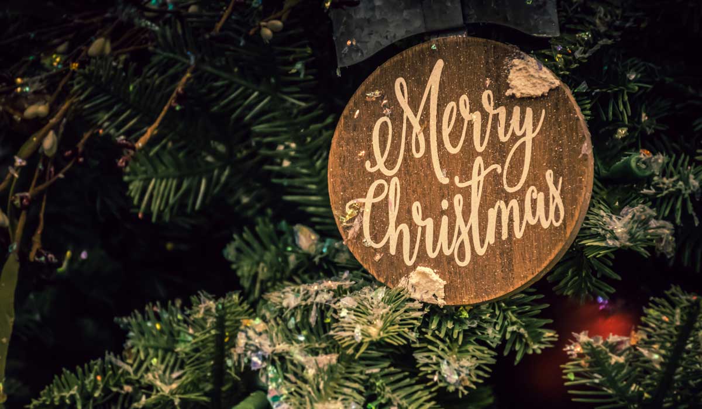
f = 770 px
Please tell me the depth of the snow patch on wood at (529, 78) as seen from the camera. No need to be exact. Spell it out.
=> two hundred seventy-five millimetres
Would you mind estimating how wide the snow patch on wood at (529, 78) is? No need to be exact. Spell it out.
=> eighteen millimetres
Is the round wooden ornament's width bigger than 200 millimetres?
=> no
